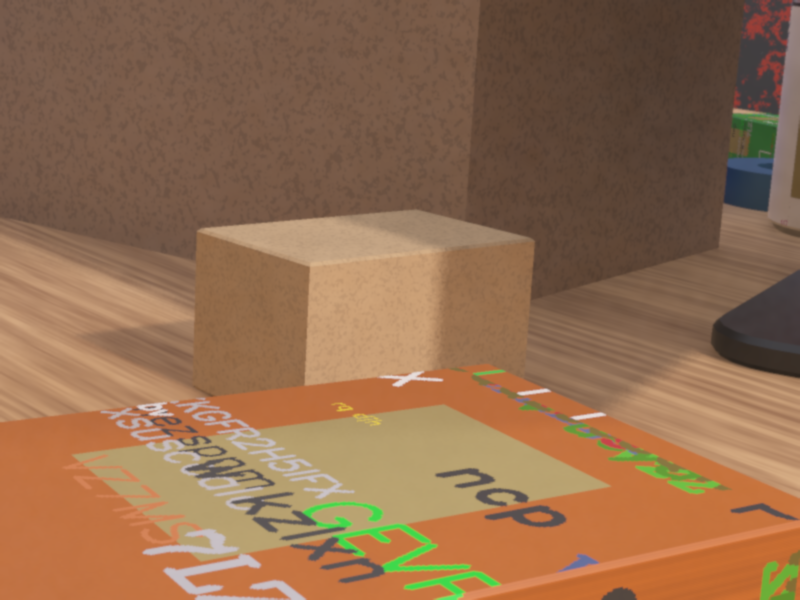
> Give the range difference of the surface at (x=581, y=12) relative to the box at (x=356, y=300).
by 15.5 cm
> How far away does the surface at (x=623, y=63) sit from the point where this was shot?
The depth is 56.7 cm.
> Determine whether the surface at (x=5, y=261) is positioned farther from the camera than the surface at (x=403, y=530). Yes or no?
yes
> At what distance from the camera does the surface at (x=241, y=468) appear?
Its depth is about 24.6 cm.
